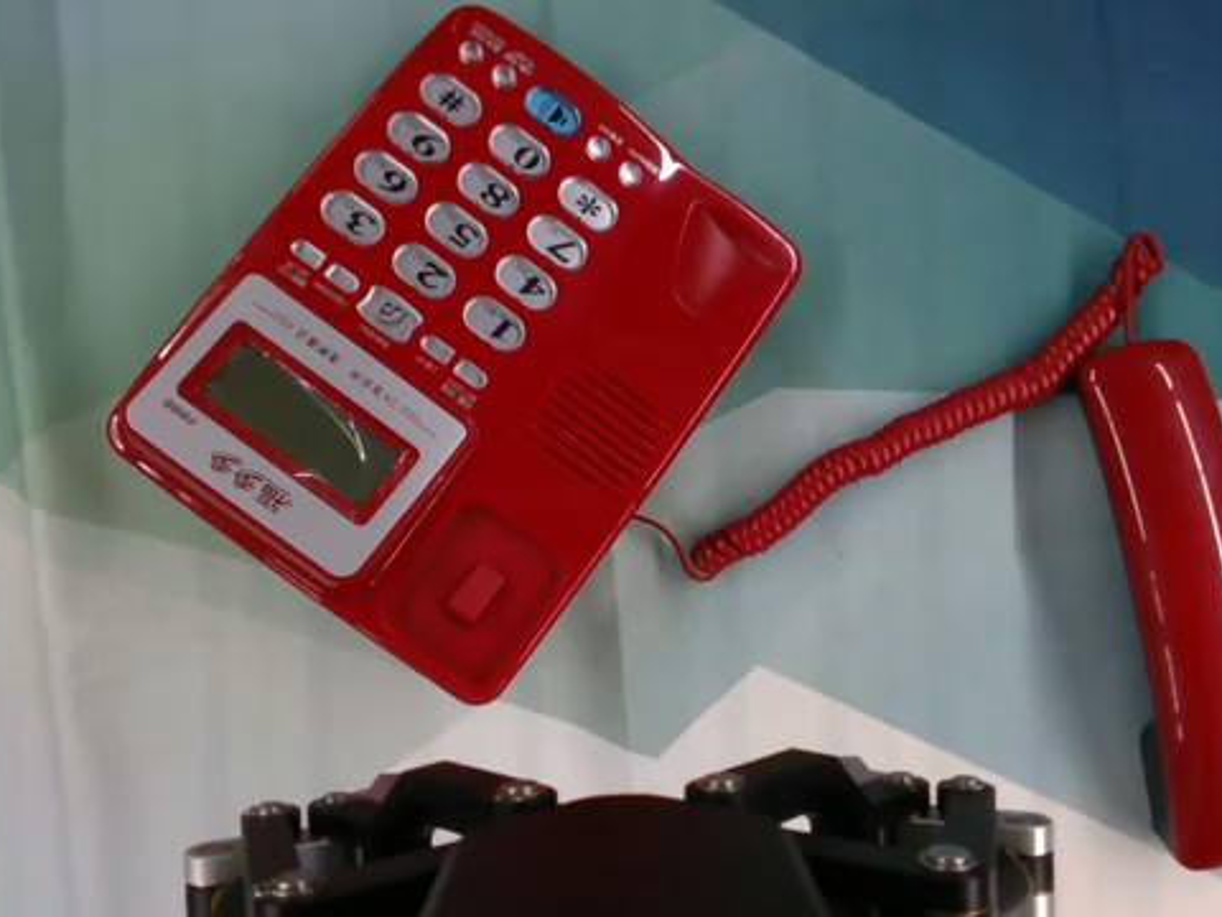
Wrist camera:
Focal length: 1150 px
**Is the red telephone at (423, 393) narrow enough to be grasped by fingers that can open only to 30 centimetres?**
Yes

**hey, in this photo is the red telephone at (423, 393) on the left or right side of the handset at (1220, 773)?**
Left

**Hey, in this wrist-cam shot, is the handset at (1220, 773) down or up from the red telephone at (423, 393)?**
Down

